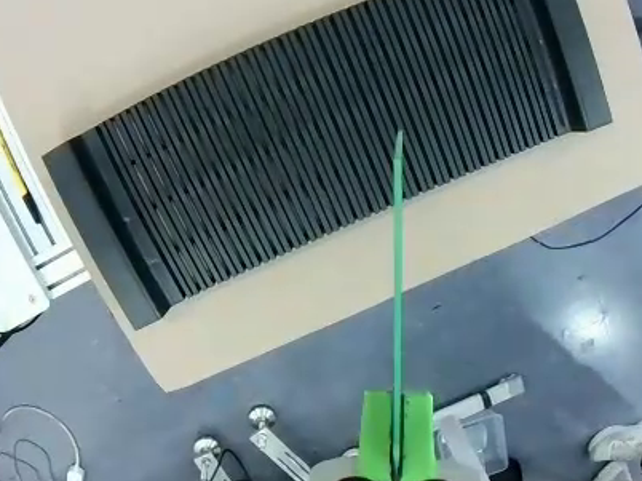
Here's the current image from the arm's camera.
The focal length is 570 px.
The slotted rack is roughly 176 mm across.
